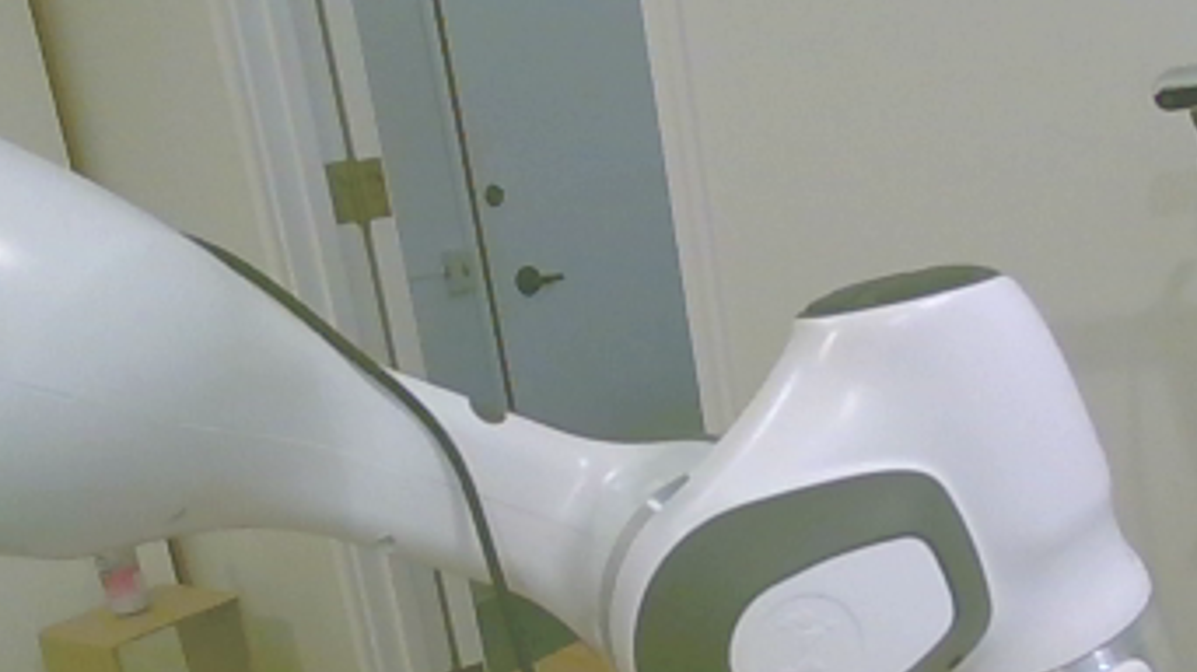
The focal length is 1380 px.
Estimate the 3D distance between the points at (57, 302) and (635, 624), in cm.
17.2
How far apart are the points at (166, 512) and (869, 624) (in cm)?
20.0
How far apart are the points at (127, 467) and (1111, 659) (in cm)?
29.5
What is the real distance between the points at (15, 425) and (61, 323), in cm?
2.6
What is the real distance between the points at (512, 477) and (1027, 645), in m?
0.190
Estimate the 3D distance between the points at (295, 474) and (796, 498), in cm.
16.7
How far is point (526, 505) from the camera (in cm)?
49.4
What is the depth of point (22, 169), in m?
0.342
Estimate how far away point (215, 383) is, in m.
0.375
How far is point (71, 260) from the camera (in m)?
0.335
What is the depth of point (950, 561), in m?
0.411
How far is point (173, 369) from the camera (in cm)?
35.7
